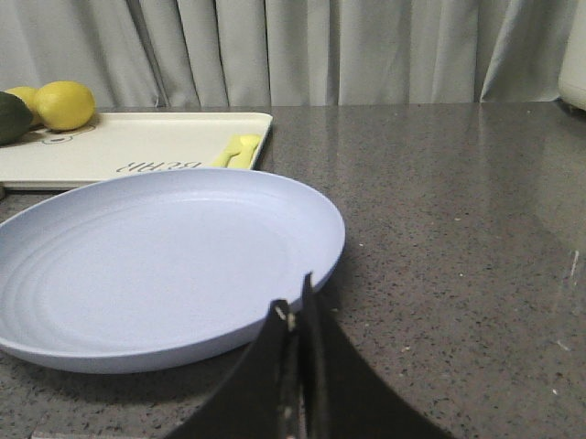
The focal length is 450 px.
Who's closer to the camera, the point at (471, 110) or the point at (532, 297)?
Answer: the point at (532, 297)
Distance of the point at (70, 406) from the lens? Round it. Say it as you would aloud.
Answer: twenty centimetres
distance from the point at (242, 422) to the point at (471, 110)? Round it. Say it as you would aloud.
Answer: seventy centimetres
What's the camera's distance to the point at (242, 422)? Round it. Say it as you would aloud.
Answer: six centimetres
Estimate the distance between the camera and the point at (26, 105). Round it. Say it as you would aloud.
Answer: fifty-seven centimetres
Range to the point at (137, 144)? Round it. Say it as you would aloud.
Answer: fifty-six centimetres
How far off is the point at (37, 24) from whoever took this picture? Round it. Say it as you would aloud.
Answer: seventy-two centimetres
How far are the point at (70, 406) and the point at (532, 297) from each other? Round it. Say it as you would aloud.
Answer: twenty-five centimetres
